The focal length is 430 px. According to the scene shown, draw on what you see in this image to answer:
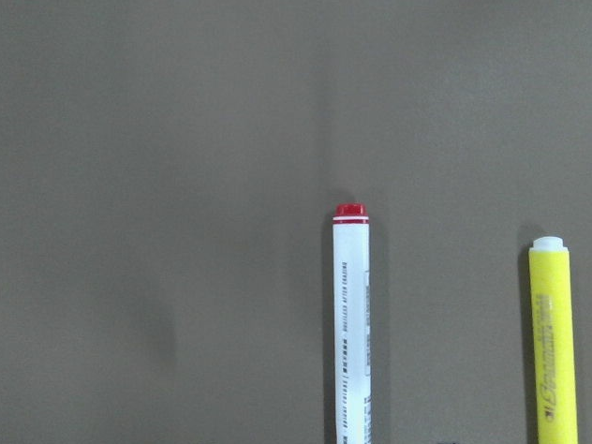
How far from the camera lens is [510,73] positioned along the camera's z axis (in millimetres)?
185

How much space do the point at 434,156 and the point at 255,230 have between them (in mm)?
82

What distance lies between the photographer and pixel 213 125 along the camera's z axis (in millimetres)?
185

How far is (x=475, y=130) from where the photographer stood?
0.605ft

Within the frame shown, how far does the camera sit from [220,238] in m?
0.184

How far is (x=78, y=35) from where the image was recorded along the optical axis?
0.608 feet

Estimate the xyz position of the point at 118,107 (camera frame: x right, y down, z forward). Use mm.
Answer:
(-75, -49, 185)

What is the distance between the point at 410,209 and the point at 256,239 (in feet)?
0.218

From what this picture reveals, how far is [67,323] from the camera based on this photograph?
0.602 ft

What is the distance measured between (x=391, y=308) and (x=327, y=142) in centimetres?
7.5

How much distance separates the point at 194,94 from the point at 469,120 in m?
0.117

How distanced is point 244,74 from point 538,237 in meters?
0.143

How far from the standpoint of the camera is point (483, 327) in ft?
0.601

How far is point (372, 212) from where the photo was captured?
7.24 inches

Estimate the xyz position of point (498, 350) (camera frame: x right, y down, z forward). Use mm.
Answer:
(86, 54, 183)

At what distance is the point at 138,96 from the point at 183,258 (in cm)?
7.1

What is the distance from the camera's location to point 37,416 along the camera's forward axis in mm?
183

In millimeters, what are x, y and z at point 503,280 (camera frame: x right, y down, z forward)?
(88, 25, 184)
